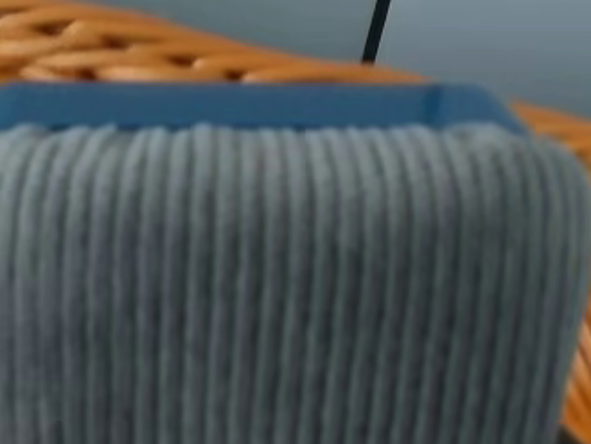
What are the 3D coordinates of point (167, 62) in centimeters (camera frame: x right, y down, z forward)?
(-2.3, -2.9, 19.4)

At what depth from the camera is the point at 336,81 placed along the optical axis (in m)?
0.195

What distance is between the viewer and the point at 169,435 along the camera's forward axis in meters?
0.084

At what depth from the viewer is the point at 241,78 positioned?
0.645 feet

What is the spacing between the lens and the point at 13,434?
83mm

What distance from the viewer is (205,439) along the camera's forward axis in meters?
0.084

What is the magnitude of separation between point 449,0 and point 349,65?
0.118 metres

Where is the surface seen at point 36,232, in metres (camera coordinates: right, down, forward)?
(-0.018, 0.001, 0.075)

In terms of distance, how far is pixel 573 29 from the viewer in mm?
306

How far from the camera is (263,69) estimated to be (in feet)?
0.640

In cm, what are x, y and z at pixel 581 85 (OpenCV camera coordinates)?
(7.8, -3.8, 30.8)

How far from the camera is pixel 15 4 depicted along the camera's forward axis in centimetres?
19.6

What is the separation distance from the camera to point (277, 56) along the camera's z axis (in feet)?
0.646
